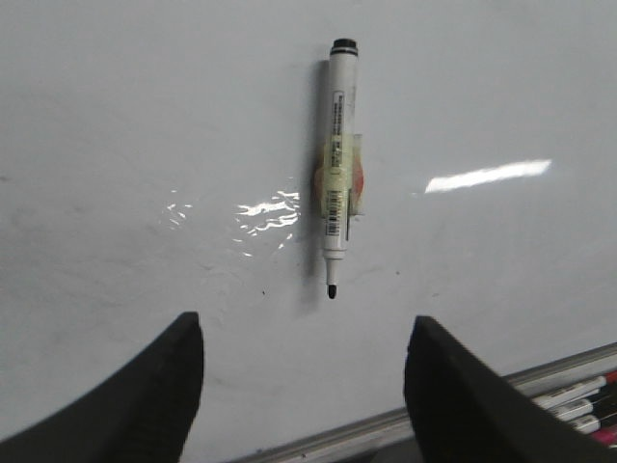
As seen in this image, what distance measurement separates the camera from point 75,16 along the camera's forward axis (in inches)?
8.64

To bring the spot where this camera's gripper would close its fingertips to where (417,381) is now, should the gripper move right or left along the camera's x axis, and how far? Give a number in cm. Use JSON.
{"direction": "right", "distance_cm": 2.5}

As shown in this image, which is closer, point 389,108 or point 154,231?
point 154,231

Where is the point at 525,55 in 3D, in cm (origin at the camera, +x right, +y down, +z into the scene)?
(14.1, -10.2, 31.1)

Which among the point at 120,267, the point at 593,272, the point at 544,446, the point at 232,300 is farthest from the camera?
the point at 593,272

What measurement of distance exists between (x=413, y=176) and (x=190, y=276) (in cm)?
14.3

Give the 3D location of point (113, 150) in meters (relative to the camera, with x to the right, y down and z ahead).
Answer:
(-0.094, -0.029, 0.230)

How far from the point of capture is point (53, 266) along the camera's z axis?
0.23 metres

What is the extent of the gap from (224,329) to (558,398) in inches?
9.54

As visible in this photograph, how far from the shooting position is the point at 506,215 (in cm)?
31.7

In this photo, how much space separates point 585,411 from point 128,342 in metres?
0.31

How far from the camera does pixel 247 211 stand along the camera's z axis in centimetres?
25.6

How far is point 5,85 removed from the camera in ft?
0.70

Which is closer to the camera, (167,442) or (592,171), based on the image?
(167,442)

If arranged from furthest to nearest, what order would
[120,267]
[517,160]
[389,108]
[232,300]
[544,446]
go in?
1. [517,160]
2. [389,108]
3. [232,300]
4. [120,267]
5. [544,446]

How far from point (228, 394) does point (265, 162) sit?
128 mm

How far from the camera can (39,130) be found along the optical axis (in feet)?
0.72

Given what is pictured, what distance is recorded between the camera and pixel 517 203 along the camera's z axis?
31.9cm

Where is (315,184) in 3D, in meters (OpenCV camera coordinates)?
(0.004, -0.015, 0.263)

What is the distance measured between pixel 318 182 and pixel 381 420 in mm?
154

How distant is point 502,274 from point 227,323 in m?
0.19

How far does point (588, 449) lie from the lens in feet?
0.22

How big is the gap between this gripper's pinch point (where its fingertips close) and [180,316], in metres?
0.03

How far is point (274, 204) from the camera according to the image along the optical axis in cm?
26.1

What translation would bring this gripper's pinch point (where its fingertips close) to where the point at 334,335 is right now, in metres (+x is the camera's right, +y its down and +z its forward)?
(0.015, 0.039, 0.164)

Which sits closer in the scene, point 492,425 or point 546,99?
point 492,425

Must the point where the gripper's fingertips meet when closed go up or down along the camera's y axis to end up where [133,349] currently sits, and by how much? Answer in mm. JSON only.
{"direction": "down", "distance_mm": 36}
